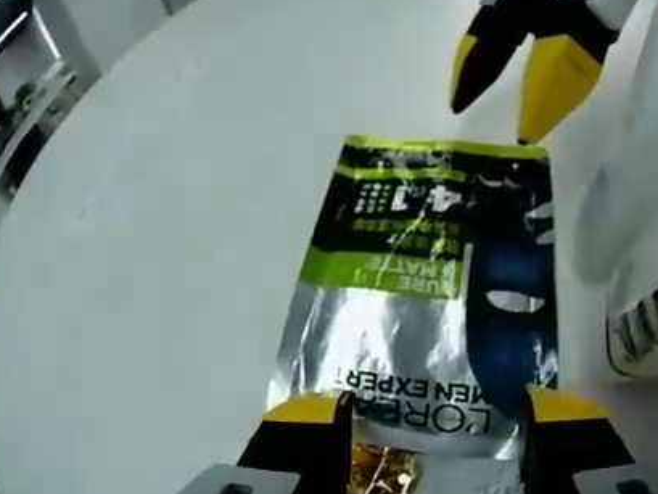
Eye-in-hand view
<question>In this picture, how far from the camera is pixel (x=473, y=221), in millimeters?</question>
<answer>151 millimeters.</answer>
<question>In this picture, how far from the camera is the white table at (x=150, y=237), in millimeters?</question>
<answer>226 millimeters.</answer>
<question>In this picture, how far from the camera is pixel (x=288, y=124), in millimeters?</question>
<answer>236 millimeters.</answer>
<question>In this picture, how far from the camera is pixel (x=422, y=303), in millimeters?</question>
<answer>139 millimeters.</answer>
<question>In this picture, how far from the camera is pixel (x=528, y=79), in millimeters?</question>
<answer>109 millimeters.</answer>
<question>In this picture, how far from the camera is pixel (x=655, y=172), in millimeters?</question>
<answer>56 millimeters.</answer>
